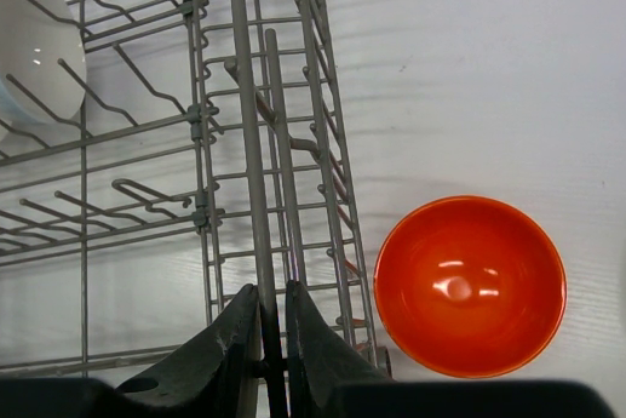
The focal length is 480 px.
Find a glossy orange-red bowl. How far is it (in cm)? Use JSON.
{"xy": [471, 281], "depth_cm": 32.4}
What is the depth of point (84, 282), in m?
0.406
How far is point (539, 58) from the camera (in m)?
0.354
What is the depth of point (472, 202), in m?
0.304
